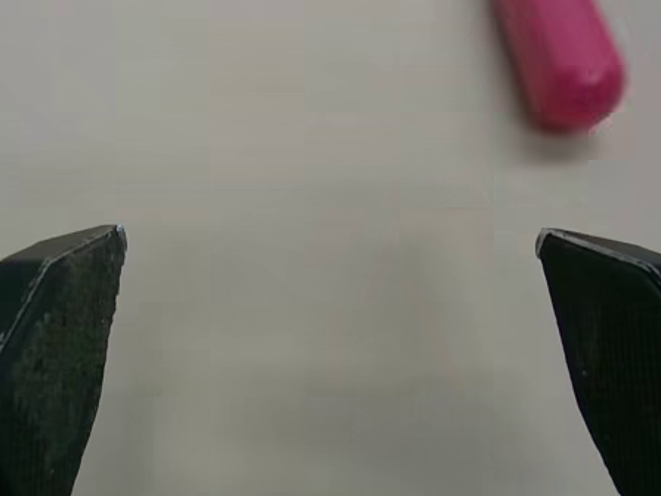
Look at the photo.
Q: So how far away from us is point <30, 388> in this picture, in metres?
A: 0.061
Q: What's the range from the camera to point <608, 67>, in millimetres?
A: 155
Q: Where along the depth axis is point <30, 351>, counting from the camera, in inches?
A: 2.4
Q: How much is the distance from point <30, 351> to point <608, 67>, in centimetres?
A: 15.2
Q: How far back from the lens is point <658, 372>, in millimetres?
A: 68
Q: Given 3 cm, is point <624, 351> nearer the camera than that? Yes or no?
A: no
